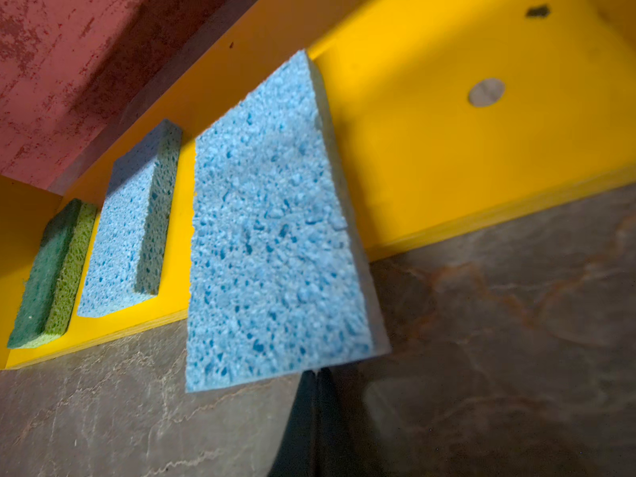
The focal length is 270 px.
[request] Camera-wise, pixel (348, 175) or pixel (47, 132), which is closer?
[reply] Pixel (348, 175).
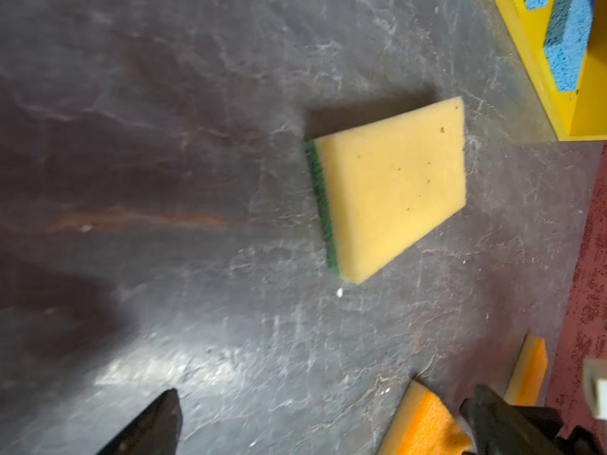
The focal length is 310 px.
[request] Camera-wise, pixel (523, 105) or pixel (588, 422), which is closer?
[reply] Pixel (523, 105).
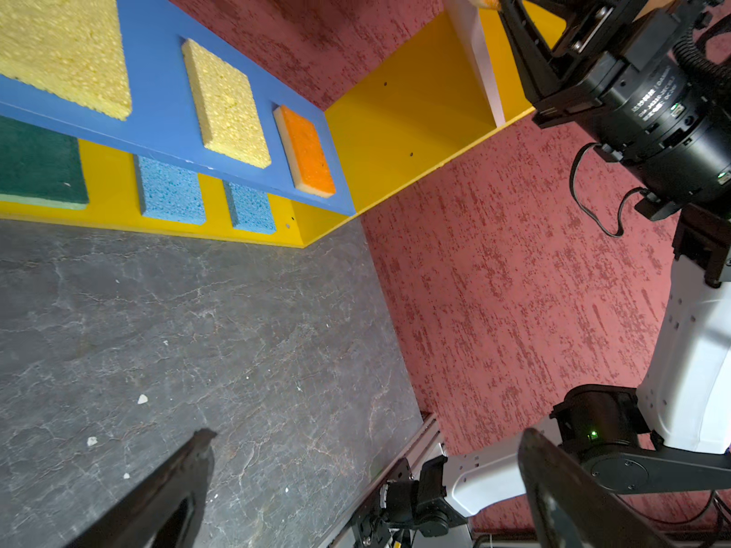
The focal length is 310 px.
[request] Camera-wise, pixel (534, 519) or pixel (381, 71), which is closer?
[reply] Pixel (534, 519).
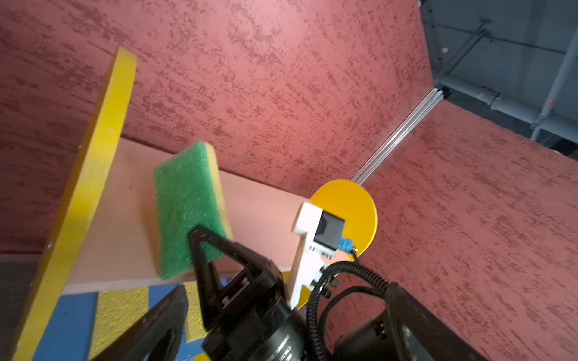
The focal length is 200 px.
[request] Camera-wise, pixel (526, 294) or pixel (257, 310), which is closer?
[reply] Pixel (257, 310).
